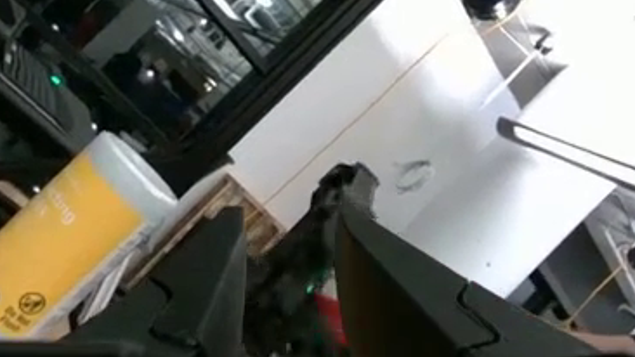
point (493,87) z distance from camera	3.8 meters
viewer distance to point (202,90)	3.7 meters
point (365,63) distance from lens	3.6 meters
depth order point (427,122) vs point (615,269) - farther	point (615,269)
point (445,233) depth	3.7 meters
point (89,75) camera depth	3.4 meters
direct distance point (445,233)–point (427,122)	0.7 meters
